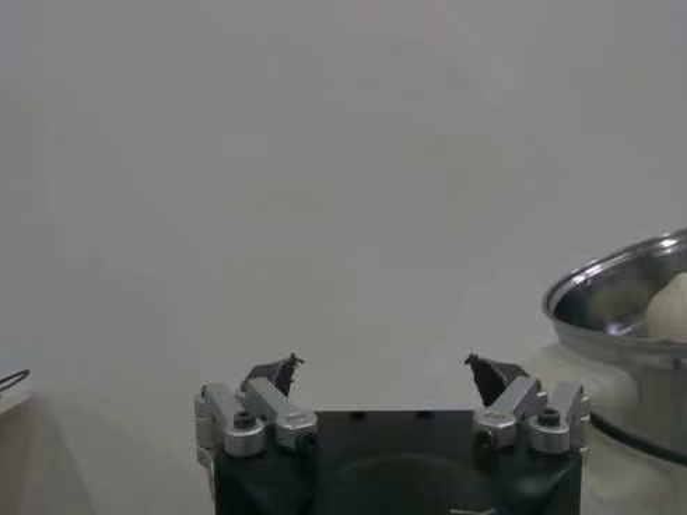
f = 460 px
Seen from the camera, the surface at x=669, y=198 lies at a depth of sixty centimetres.
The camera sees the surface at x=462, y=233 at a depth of sixty-one centimetres.
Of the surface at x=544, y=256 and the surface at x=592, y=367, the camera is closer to the surface at x=592, y=367.
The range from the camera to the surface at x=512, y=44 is fifty-eight centimetres.
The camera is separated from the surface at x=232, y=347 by sixty-five centimetres.
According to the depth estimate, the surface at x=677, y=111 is fifty-nine centimetres from the camera.
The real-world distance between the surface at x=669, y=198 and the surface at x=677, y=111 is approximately eleven centimetres.
